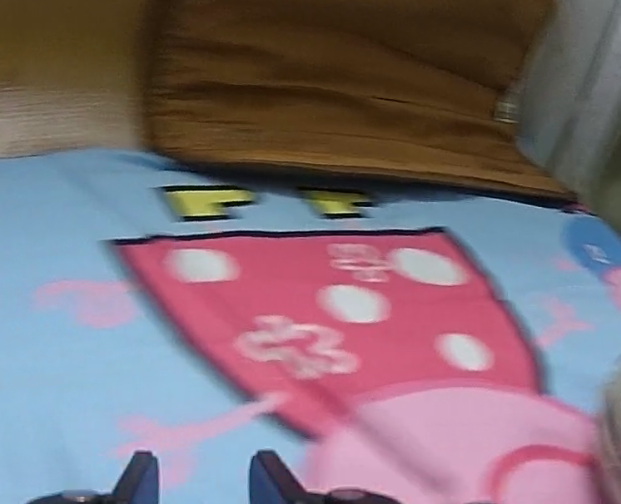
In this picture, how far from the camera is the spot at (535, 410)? ~256 millimetres
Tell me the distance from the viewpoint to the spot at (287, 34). ~426 millimetres
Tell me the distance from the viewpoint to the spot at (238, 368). ~227 millimetres
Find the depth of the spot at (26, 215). ~277 millimetres
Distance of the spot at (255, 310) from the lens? ~259 millimetres
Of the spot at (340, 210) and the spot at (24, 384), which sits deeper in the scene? The spot at (340, 210)
